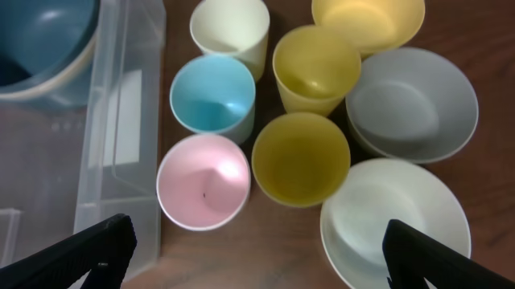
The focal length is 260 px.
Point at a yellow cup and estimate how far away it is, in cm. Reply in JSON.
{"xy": [301, 152], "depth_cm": 27.4}
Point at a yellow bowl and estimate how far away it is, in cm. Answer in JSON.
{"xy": [378, 23], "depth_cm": 32.7}
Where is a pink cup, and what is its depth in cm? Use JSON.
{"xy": [203, 185], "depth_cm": 28.6}
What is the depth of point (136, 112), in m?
0.318
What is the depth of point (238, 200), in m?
0.280
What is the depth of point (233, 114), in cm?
30.9
